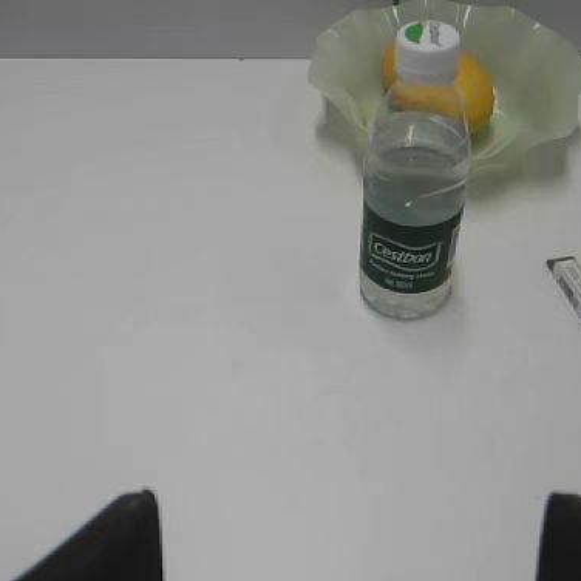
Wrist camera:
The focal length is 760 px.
Scanning the image from right to left, is the eraser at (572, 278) passed before the bottle at (417, 155)?
[A] no
[B] yes
Answer: [B] yes
Sweeping right in the camera image, does the gripper travel toward or away from the eraser?
[A] away from
[B] toward
Answer: [B] toward
Plotting raw top-origin pixel (x, y) centers on a standard y-up chart, which point sits nearer the chart's top, the bottle at (417, 155) or the eraser?
[A] the bottle
[B] the eraser
Answer: [B] the eraser
